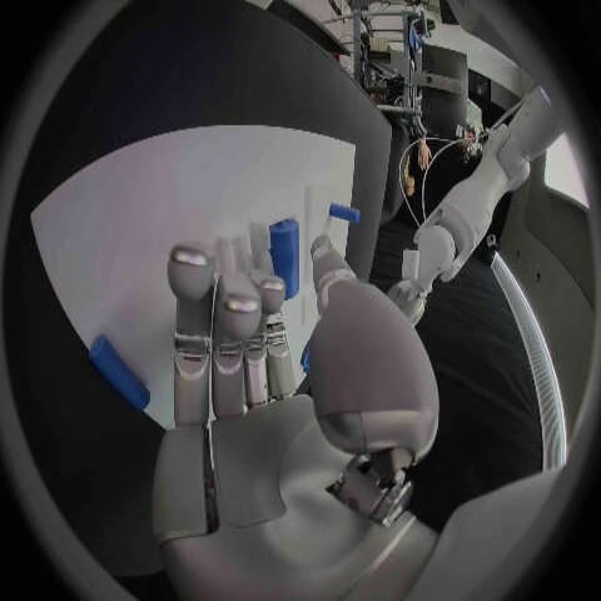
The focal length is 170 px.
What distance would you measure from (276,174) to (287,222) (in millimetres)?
39

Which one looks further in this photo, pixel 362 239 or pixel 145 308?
pixel 362 239

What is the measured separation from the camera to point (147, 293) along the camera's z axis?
0.276 ft

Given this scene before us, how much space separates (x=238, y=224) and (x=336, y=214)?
15.2cm

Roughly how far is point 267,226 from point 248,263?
0.034m

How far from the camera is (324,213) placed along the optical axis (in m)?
0.226

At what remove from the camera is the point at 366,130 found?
270mm

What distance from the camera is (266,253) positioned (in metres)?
0.163

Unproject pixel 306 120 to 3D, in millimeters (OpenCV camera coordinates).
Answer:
(11, -159, 146)

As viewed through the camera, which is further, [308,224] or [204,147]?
[308,224]

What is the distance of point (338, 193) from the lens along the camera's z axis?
243 millimetres

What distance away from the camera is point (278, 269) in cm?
16.0

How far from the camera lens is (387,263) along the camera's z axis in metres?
1.438

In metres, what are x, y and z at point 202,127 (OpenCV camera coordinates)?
(-0.061, -0.090, 0.077)

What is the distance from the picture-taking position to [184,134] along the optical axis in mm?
71

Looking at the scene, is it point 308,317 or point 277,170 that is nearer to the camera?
point 277,170

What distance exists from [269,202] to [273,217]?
1.3 centimetres

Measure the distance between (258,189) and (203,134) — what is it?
60 millimetres

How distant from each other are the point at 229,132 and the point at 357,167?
28.3cm

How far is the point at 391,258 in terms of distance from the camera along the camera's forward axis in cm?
152.1

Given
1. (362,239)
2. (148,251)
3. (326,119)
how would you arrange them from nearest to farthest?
(148,251)
(326,119)
(362,239)

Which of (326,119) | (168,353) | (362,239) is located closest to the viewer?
(168,353)

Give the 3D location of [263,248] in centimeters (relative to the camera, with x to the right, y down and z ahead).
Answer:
(-3.1, -4.0, 15.8)
